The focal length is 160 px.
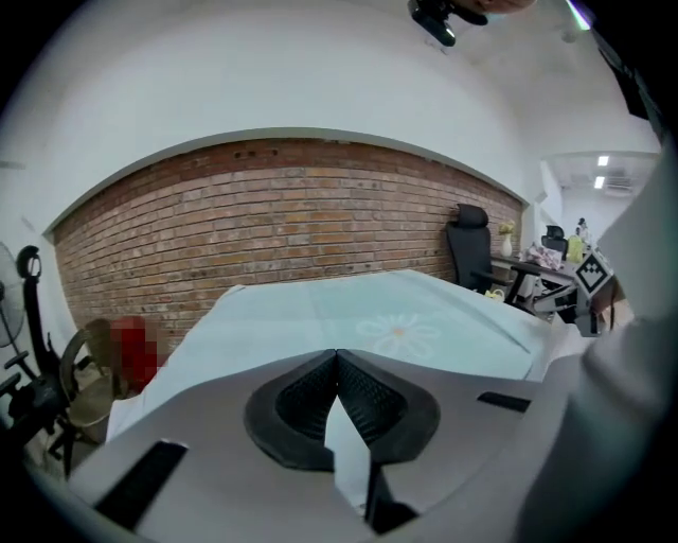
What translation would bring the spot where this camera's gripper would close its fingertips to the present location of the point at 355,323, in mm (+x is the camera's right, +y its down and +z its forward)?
(37, 56, 222)

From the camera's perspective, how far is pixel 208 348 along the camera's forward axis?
242 millimetres

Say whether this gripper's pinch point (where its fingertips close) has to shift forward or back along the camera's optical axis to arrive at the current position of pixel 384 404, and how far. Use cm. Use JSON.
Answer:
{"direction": "back", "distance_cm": 4.7}

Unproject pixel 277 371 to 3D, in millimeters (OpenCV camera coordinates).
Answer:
(-31, 54, 76)

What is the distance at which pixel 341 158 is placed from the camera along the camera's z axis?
0.753 meters

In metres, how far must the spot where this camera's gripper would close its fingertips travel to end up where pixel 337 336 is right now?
0.195

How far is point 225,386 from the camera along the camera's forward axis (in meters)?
0.057

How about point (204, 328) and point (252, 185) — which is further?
point (252, 185)

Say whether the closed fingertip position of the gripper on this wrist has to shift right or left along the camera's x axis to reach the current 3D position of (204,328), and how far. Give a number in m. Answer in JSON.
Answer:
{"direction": "left", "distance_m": 0.309}

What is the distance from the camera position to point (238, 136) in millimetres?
526

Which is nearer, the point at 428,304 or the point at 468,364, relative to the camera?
the point at 468,364

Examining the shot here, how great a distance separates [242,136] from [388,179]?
0.803m

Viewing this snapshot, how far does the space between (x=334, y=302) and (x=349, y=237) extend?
20.24 inches

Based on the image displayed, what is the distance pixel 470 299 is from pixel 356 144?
3.021 feet

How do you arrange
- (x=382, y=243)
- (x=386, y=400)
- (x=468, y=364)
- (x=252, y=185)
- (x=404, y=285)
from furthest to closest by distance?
(x=382, y=243)
(x=252, y=185)
(x=404, y=285)
(x=468, y=364)
(x=386, y=400)

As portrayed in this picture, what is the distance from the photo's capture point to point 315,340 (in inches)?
11.05

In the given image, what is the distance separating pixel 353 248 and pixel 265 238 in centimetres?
47.0

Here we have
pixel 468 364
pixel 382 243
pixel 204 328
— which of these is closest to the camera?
pixel 468 364

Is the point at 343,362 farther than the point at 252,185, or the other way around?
the point at 252,185

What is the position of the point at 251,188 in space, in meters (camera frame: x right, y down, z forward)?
(-0.408, -0.418, 0.682)

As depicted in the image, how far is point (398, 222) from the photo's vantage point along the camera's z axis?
0.916 m

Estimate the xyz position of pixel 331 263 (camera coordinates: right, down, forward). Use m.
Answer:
(-0.019, -0.052, 0.869)

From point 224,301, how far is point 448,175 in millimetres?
1543

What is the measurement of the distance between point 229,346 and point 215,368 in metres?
0.059

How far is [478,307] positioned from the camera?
0.342m

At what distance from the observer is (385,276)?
667 mm

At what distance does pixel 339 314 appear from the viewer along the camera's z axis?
374 mm
